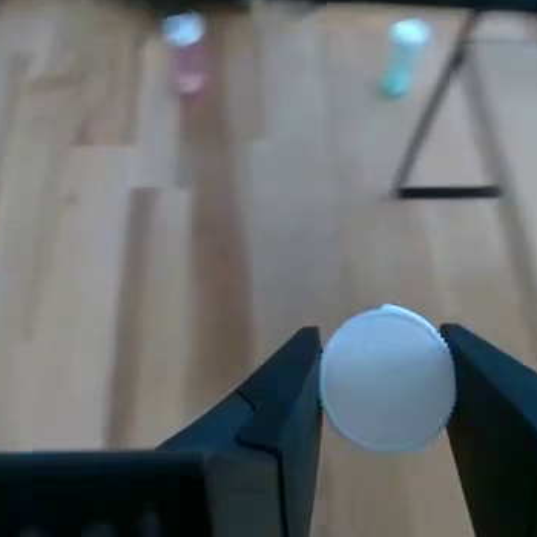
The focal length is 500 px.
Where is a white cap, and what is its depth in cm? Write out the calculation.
Location: (385, 362)
Opposite edges: (388, 306), (388, 451)
Size in the image = 451 - 306 = 145 px
Real size ~ 2.6 cm
Distance = focal length * real size / size in the image = 500 * 2.6 / 145 = 9.0 cm
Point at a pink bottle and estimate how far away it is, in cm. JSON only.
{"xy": [181, 25], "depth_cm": 36.5}
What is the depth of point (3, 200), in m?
0.34
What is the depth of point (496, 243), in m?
0.39
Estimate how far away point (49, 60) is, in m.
0.41
